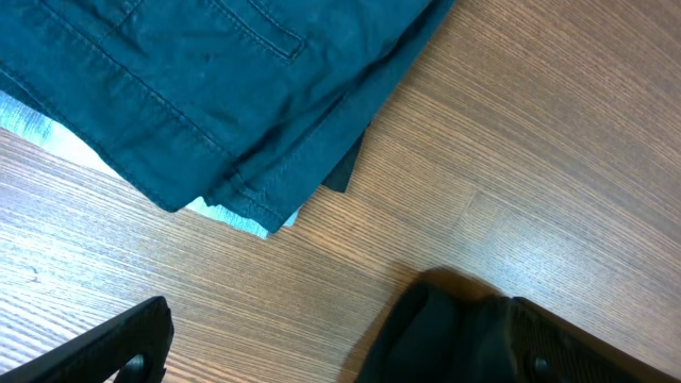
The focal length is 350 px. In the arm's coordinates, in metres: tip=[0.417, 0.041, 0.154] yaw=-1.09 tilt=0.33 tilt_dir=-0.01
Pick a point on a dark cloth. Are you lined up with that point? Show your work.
Dark cloth: at (220, 94)
Where the gripper would land: (303, 201)
Error right in the picture ≈ -0.043 m
Error up in the picture ≈ 0.066 m
Picture right, in the arm's axes = (cos(yaw), sin(yaw)) = (cos(-1.09), sin(-1.09)) = (0.462, -0.887)
Picture up, in the arm's axes = (-sin(yaw), cos(yaw)) = (0.887, 0.462)
Move = error right · picture right + error up · picture up = -0.043 · (0.462, -0.887) + 0.066 · (0.887, 0.462) = (0.039, 0.069) m
Target = tip + move = (0.417, 0.041) + (0.039, 0.069) = (0.456, 0.110) m
Distance to move = √(0.039² + 0.069²) = 0.079 m
Lined up (within 0.02 m)? 0.079 ≥ 0.02, so no
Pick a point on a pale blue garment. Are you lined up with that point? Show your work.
Pale blue garment: at (40, 131)
Where the gripper would land: (303, 201)
Error right in the picture ≈ -0.157 m
Error up in the picture ≈ 0.049 m
Picture right, in the arm's axes = (cos(yaw), sin(yaw)) = (cos(-1.09), sin(-1.09)) = (0.462, -0.887)
Picture up, in the arm's axes = (-sin(yaw), cos(yaw)) = (0.887, 0.462)
Move = error right · picture right + error up · picture up = -0.157 · (0.462, -0.887) + 0.049 · (0.887, 0.462) = (-0.029, 0.162) m
Target = tip + move = (0.417, 0.041) + (-0.029, 0.162) = (0.388, 0.203) m
Distance to move = √((-0.029)² + 0.162²) = 0.165 m
Lined up (within 0.02 m)? 0.165 ≥ 0.02, so no
